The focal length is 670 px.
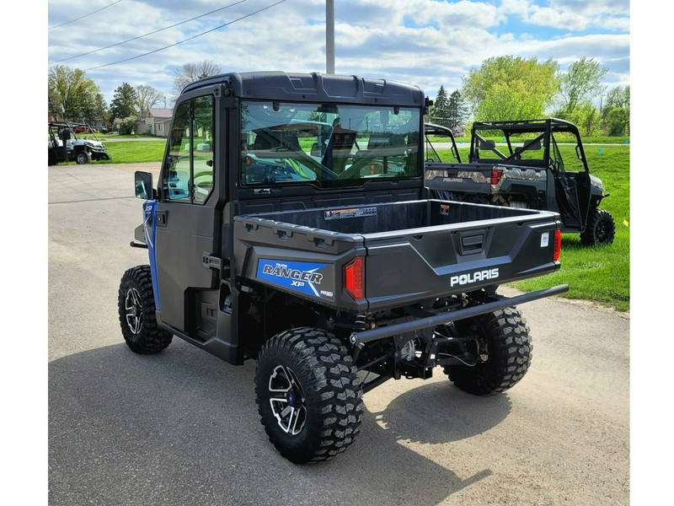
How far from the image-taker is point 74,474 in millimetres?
3781

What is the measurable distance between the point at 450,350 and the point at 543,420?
2.65 ft

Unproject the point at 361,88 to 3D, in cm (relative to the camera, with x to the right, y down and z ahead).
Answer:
(17, -118, 482)

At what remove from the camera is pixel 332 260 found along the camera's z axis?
3473mm

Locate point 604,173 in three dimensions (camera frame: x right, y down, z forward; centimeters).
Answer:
(755, -225, 1889)

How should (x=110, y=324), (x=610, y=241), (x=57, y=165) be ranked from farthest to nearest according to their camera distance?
(x=57, y=165) > (x=610, y=241) > (x=110, y=324)

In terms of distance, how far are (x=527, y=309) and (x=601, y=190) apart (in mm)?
4651

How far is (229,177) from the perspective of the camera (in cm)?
442

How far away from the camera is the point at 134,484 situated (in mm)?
3667

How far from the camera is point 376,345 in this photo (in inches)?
170

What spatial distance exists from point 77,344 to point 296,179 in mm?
2796

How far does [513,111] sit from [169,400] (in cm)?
3661

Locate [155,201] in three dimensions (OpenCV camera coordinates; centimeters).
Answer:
(-142, -40, 526)

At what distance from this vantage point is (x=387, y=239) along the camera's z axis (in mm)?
3501

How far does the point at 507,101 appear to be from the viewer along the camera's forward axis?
39.0 m

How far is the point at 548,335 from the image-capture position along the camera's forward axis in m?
6.28

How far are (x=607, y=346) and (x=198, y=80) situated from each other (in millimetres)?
4124

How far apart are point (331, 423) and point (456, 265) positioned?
3.71 feet

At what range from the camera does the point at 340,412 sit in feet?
12.0

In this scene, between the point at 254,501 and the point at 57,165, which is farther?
the point at 57,165

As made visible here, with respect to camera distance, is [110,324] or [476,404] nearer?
[476,404]

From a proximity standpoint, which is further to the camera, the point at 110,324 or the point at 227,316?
the point at 110,324

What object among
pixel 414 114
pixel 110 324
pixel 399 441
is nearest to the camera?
pixel 399 441
